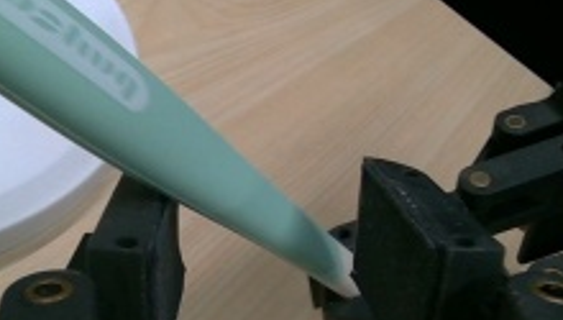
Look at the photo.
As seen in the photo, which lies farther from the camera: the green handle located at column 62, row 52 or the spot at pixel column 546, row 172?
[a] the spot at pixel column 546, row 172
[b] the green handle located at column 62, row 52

a

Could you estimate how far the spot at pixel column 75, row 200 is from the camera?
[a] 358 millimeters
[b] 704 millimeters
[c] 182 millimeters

c

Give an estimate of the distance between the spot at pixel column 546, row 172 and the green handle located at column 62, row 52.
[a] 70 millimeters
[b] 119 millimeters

b

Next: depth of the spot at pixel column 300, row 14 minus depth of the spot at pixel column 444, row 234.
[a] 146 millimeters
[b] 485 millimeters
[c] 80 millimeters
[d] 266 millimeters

d

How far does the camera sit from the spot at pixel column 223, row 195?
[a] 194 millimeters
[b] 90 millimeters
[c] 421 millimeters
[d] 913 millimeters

b

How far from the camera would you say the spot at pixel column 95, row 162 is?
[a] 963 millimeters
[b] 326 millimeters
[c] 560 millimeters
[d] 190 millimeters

d

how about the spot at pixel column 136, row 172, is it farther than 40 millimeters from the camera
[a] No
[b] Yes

b

